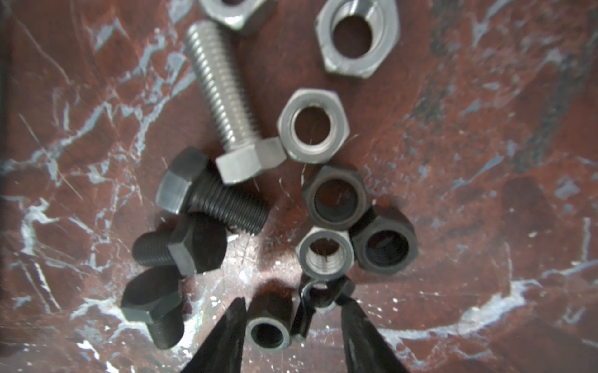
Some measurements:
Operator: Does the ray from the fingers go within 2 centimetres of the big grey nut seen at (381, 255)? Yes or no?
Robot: No.
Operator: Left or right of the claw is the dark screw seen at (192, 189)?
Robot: left
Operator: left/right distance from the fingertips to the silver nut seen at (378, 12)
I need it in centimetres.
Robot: right 2.8
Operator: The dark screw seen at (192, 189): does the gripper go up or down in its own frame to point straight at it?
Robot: up
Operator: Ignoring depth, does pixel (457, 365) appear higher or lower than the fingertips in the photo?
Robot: Lower.
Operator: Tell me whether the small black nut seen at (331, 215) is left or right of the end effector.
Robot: right
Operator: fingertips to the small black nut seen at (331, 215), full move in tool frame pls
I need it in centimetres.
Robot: right 1.7 / up 4.0 / forward 1.0
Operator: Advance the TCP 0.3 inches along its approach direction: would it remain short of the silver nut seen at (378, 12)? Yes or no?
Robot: Yes.
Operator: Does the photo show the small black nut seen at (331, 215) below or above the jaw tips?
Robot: Above.
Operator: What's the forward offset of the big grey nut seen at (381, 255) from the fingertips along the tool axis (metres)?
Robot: 0.007
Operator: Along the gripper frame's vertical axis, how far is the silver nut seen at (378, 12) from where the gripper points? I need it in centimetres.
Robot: up 10.3
